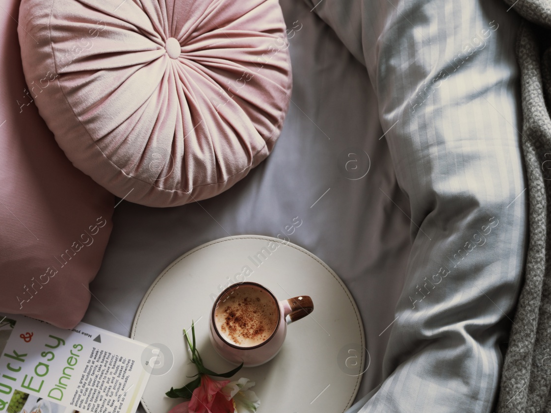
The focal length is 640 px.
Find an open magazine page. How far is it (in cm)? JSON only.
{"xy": [16, 396], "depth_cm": 75.1}
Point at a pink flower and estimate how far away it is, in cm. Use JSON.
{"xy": [204, 406], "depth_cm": 71.6}
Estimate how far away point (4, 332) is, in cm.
77.1
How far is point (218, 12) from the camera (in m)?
0.744
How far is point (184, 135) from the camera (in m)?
0.713
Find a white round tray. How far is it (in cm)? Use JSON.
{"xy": [279, 380], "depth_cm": 74.7}
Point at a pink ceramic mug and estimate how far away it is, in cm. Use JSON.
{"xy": [252, 322], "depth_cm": 70.7}
